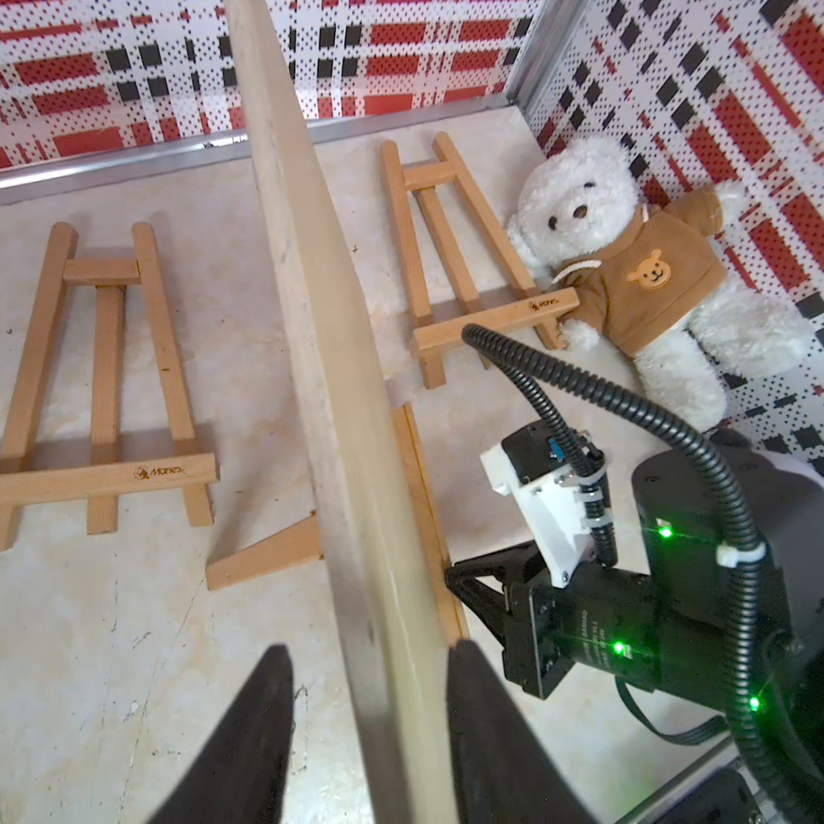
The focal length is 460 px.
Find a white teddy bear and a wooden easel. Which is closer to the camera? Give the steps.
White teddy bear: at (638, 261), depth ≈ 47.7 cm
Wooden easel: at (15, 487), depth ≈ 34.7 cm
Comparison: 34.7 < 47.7
Closer to the camera: wooden easel
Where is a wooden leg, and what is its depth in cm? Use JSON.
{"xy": [47, 307], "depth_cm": 40.9}
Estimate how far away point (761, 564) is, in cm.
18.2
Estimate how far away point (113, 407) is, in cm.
41.2
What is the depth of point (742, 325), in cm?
45.8
